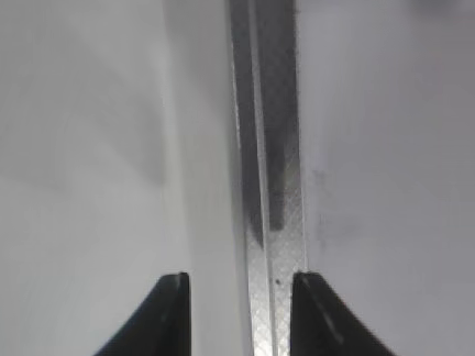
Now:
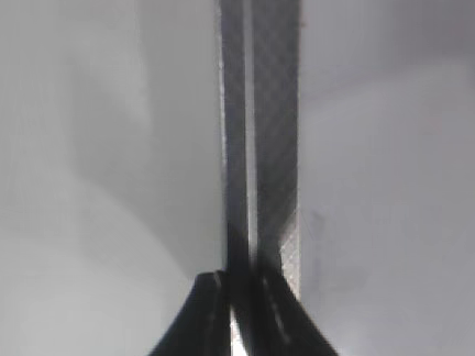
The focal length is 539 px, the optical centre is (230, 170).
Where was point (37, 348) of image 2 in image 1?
[87, 294]
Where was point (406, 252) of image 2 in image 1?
[395, 204]
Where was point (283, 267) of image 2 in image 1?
[290, 216]
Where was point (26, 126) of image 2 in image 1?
[78, 105]
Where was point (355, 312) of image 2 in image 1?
[354, 258]
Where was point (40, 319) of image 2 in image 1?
[89, 268]
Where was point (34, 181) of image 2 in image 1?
[84, 151]
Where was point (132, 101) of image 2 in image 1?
[163, 82]
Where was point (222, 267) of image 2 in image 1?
[240, 220]
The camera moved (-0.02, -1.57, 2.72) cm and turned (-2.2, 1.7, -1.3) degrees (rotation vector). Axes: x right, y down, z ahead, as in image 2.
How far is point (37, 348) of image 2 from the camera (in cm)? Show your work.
Same point in image 1: (87, 294)
Lens distortion: small
Without the rotation = (87, 294) rotated by (2.2, -1.7, 1.3) degrees = (68, 270)
Parallax in y = 270 − 348 = -78 px
Pixels from centre = 270 − 170 = 100 px
Depth = (focal length × move down − pixels from centre × move ahead) ÷ parallax = (539 × (-1.57) − 100 × 2.72) ÷ (-78) = (-846.23 − 272) ÷ (-78) = -1118.23 ÷ (-78) = 14.3 cm
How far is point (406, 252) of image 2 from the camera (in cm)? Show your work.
Same point in image 1: (395, 204)
Lens distortion: small
Without the rotation = (395, 204) rotated by (2.2, -1.7, 1.3) degrees = (377, 187)
Parallax in y = 187 − 252 = -65 px
Pixels from centre = 187 − 170 = 17 px
Depth = (focal length × move down − pixels from centre × move ahead) ÷ parallax = (539 × (-1.57) − 17 × 2.72) ÷ (-65) = (-846.23 − 46.24) ÷ (-65) = -892.47 ÷ (-65) = 13.7 cm
